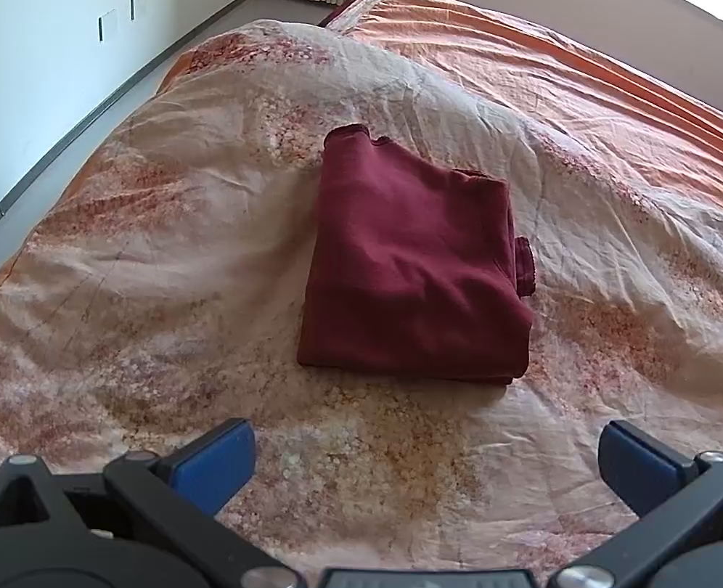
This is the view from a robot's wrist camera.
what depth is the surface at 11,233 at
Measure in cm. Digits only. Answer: 125.6
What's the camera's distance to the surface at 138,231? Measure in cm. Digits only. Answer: 49.8
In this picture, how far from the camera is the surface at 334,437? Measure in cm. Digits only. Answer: 41.8
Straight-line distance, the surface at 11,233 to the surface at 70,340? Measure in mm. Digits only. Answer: 1108
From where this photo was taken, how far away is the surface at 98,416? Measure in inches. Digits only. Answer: 15.6
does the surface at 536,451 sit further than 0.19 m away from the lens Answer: yes
